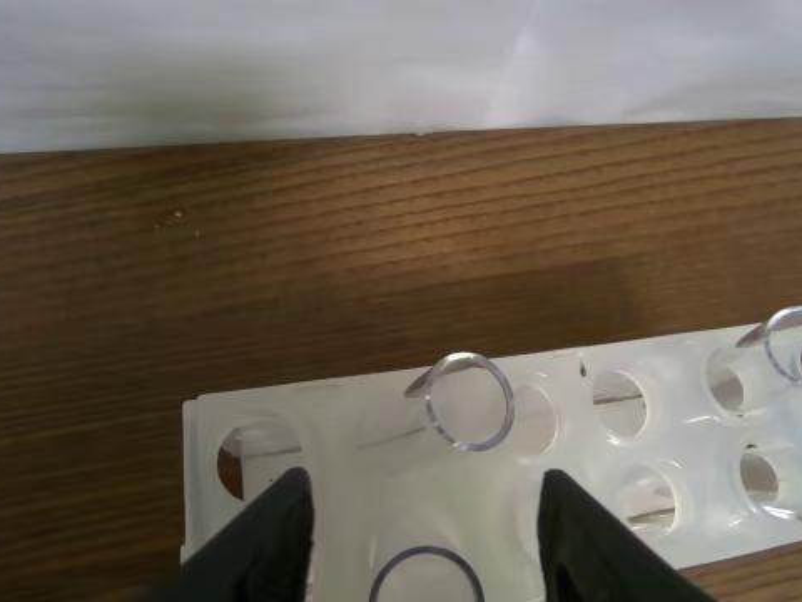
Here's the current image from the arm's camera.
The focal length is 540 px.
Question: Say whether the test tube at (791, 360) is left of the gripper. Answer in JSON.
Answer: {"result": false}

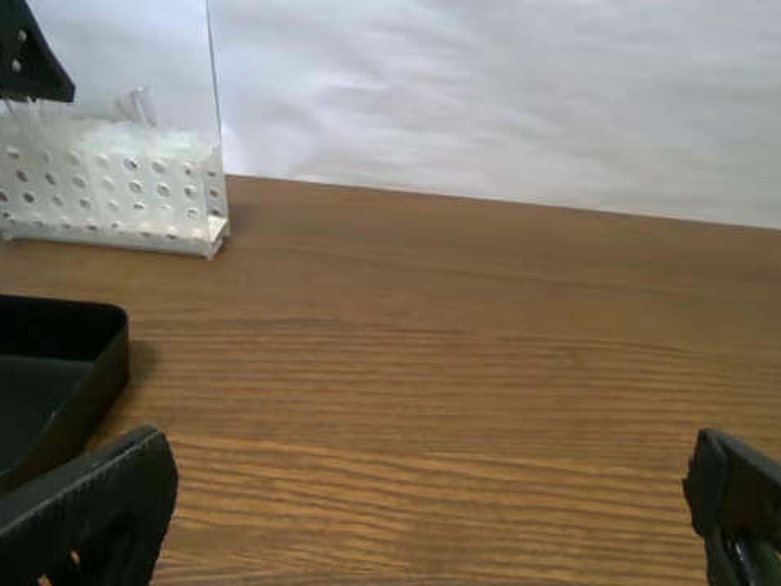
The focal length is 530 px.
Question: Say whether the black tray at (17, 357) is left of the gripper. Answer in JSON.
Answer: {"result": true}

